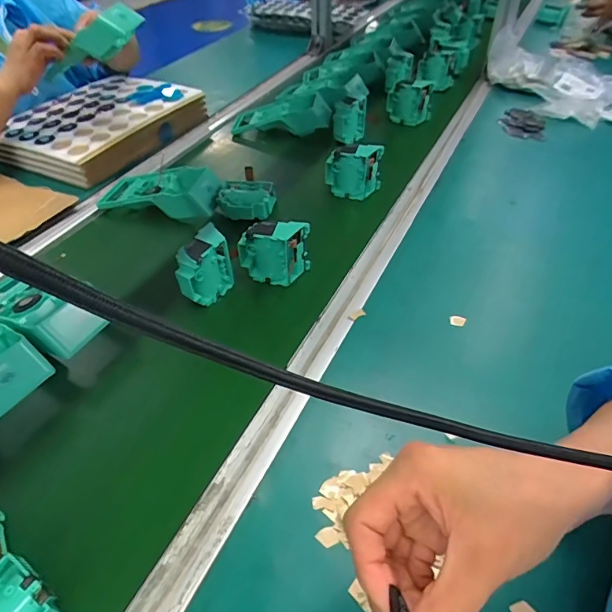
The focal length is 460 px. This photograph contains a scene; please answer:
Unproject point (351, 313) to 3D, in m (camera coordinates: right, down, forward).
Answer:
(0.053, 0.009, 0.540)

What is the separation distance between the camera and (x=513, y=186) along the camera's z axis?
104.0 cm

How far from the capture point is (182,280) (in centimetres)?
52.5

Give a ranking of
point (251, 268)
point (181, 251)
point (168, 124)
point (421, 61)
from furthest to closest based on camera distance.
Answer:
point (421, 61)
point (168, 124)
point (251, 268)
point (181, 251)

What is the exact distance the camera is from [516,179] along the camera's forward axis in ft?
3.337

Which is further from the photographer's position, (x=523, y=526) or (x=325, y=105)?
(x=325, y=105)

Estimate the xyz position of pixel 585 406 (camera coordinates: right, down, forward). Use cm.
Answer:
(20.9, 7.5, 34.6)

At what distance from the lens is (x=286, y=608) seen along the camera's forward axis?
34.3 cm

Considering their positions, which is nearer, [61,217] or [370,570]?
[370,570]

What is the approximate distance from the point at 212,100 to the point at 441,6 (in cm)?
102.4

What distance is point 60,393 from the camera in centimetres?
47.8

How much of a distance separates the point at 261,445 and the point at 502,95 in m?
0.903

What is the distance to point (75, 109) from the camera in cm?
86.2

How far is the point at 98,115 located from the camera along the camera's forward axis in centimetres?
83.1

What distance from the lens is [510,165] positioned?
94.9cm

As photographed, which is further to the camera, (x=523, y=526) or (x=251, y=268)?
(x=251, y=268)

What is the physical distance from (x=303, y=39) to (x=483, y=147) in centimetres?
69.3

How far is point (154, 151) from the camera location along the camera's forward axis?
85.3 centimetres

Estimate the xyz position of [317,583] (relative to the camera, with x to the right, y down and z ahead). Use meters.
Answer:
(0.009, 0.211, 0.352)

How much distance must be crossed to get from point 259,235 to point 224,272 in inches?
2.64

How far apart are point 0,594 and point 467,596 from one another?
0.309 meters

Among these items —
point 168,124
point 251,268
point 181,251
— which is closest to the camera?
point 181,251

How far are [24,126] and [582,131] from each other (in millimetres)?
1066
